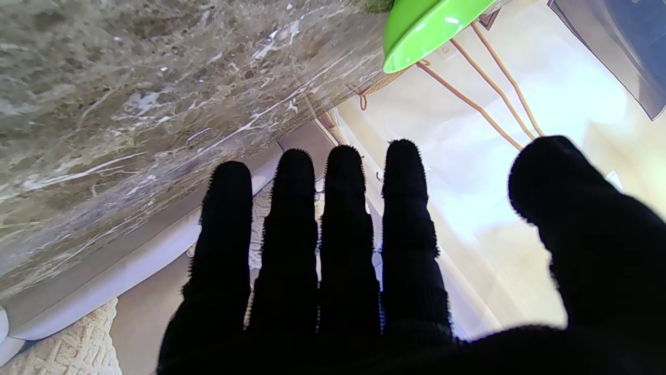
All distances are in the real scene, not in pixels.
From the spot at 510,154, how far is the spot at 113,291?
79.5 centimetres

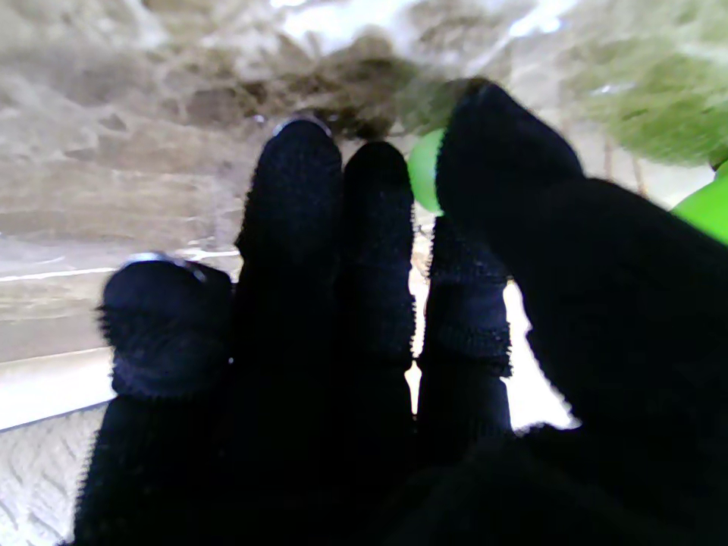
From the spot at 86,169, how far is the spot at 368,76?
6.7 centimetres

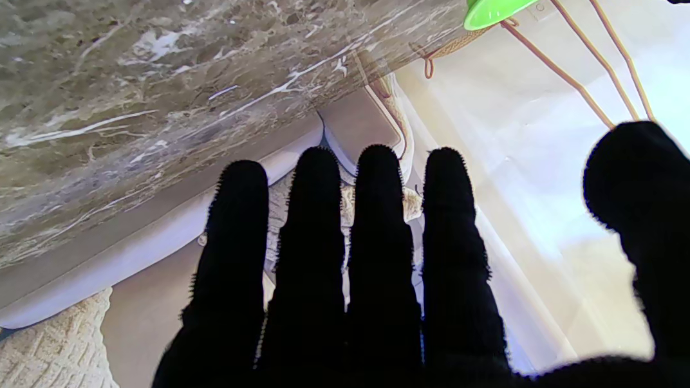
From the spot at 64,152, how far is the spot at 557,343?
60.3 centimetres

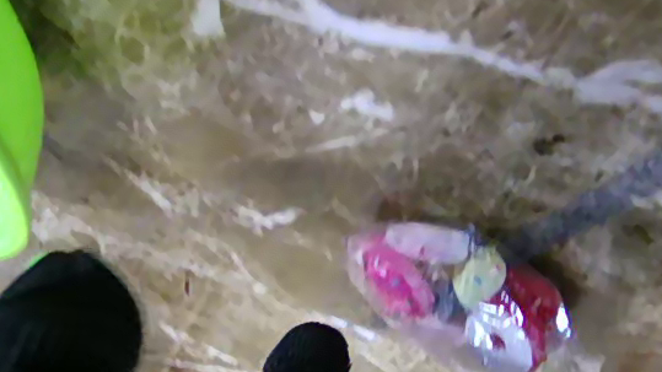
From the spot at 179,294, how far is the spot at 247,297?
4.1 centimetres

